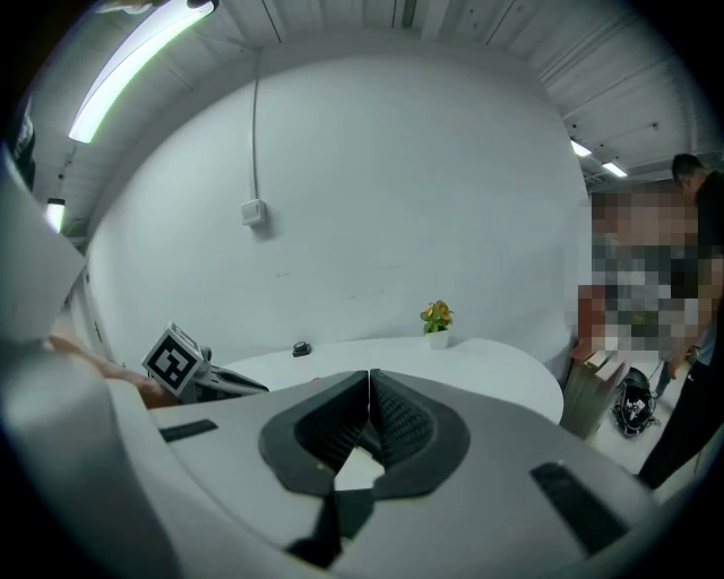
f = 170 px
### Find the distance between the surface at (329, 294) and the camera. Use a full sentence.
The surface at (329, 294) is at a depth of 65.1 centimetres.

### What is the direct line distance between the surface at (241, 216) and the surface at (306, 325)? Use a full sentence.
A straight line from the surface at (241, 216) to the surface at (306, 325) would be 53.8 centimetres long.

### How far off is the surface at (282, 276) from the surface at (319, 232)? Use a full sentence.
The direct distance between the surface at (319, 232) and the surface at (282, 276) works out to 22.9 centimetres.

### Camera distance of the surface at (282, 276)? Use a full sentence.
The distance from the camera to the surface at (282, 276) comes out to 63.9 centimetres.

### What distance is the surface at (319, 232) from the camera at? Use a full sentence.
The camera depth at the surface at (319, 232) is 61.4 centimetres.

